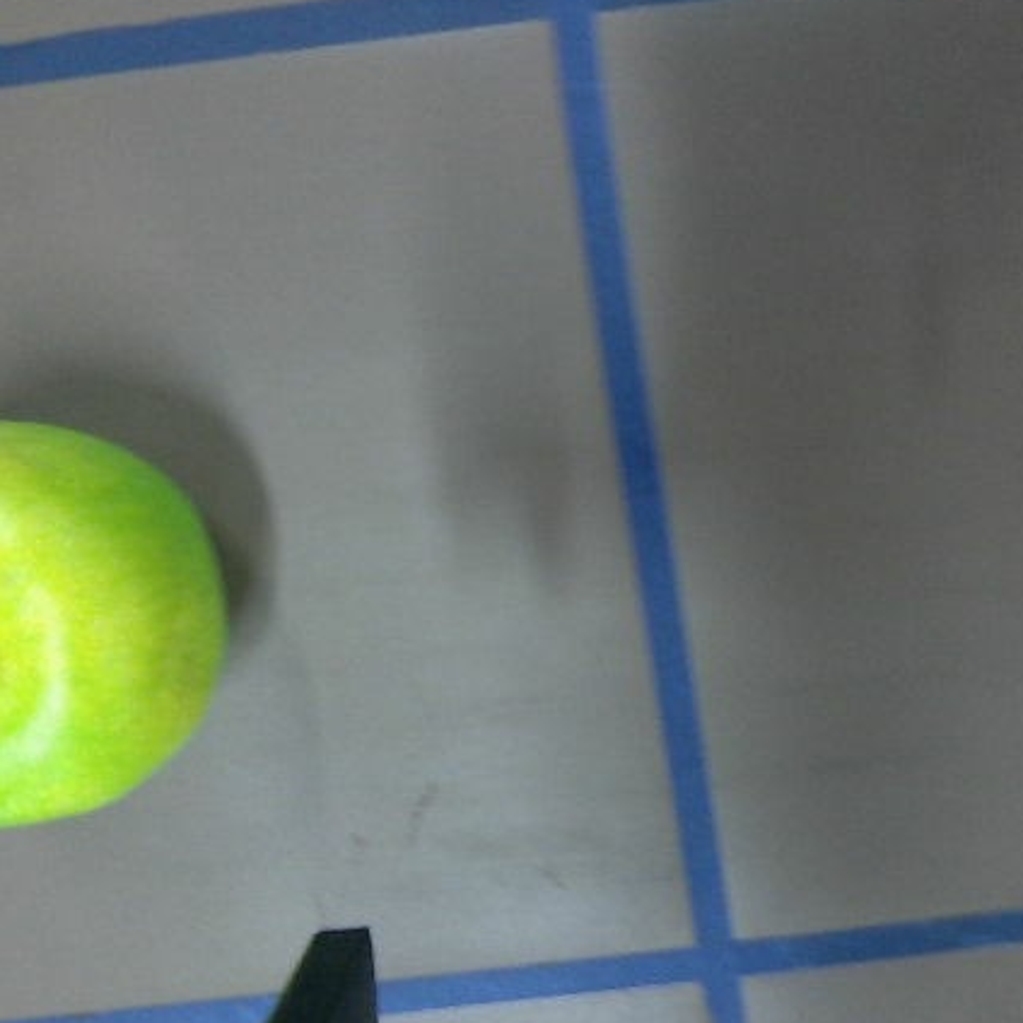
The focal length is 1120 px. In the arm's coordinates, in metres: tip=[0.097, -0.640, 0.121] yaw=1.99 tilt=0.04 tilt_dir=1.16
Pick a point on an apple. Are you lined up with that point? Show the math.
Apple: at (32, 585)
Going straight down, the gripper lands at: (661, 705)
Error right in the picture ≈ -0.122 m
Error up in the picture ≈ 0.045 m
Picture right, in the arm's axes = (cos(yaw), sin(yaw)) = (cos(1.99), sin(1.99)) = (-0.407, 0.913)
Picture up, in the arm's axes = (-sin(yaw), cos(yaw)) = (-0.913, -0.407)
Move = error right * picture right + error up * picture up = -0.122 * (-0.407, 0.913) + 0.045 * (-0.913, -0.407) = (0.009, -0.130) m
Target = tip + move = (0.097, -0.640) + (0.009, -0.130) = (0.106, -0.770) m
Length of the move = sqrt(0.009^2 + (-0.130)^2) = 0.130 m
Lined up (within 0.02 m)? 0.130 >= 0.02, so no
